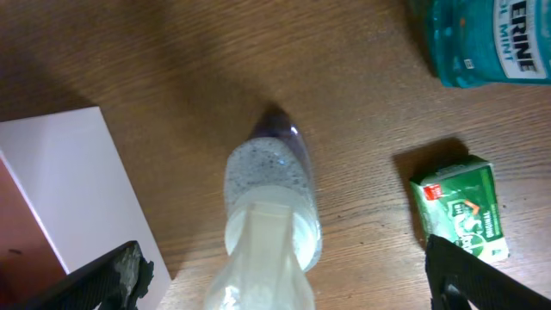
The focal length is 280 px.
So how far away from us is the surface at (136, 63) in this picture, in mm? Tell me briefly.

The distance from the camera to the surface at (136, 63) is 229mm.

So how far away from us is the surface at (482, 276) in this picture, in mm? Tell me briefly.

The distance from the camera to the surface at (482, 276) is 69mm.

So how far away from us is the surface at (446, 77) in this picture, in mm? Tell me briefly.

The distance from the camera to the surface at (446, 77) is 196mm.

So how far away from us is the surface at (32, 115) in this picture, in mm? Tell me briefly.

The distance from the camera to the surface at (32, 115) is 250mm.

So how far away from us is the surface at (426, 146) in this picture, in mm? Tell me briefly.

The distance from the camera to the surface at (426, 146) is 227mm.

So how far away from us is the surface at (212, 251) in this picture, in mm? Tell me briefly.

The distance from the camera to the surface at (212, 251) is 275mm.

